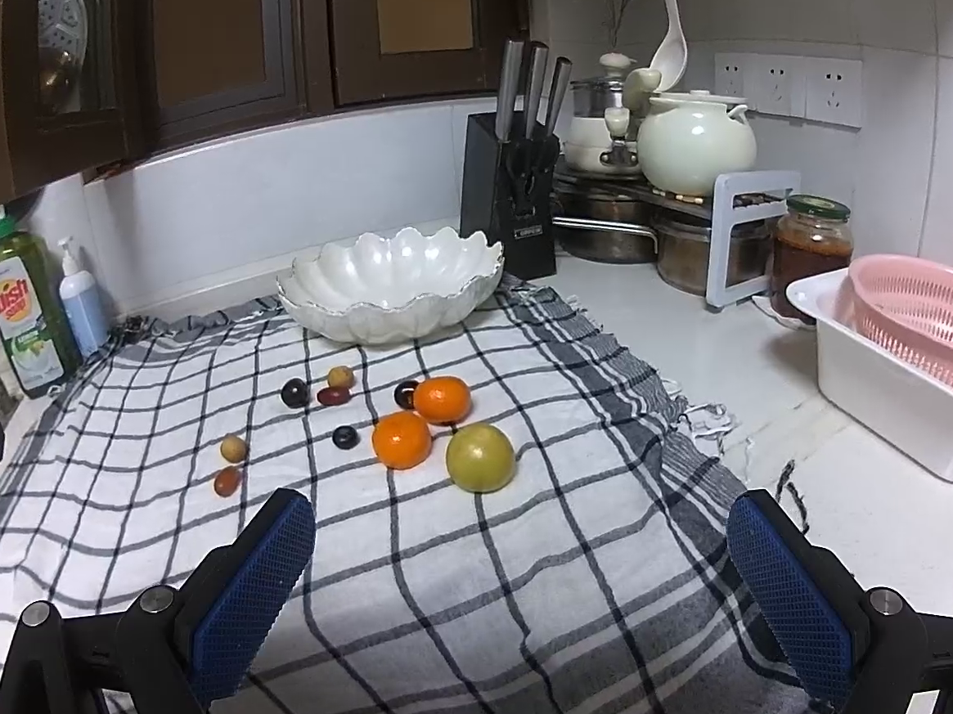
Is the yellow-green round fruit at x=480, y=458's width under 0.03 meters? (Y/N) N
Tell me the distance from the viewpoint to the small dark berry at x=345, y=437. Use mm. Its depth is about 392 millimeters.
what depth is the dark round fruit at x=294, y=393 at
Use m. The dark round fruit at x=294, y=393 sits about 0.439 meters away.
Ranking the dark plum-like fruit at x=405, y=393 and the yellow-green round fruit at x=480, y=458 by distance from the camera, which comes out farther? It's the dark plum-like fruit.
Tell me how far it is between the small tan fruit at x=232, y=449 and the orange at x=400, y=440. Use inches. Close to 6.1 inches.
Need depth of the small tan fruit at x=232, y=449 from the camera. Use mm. Close to 369 millimeters.
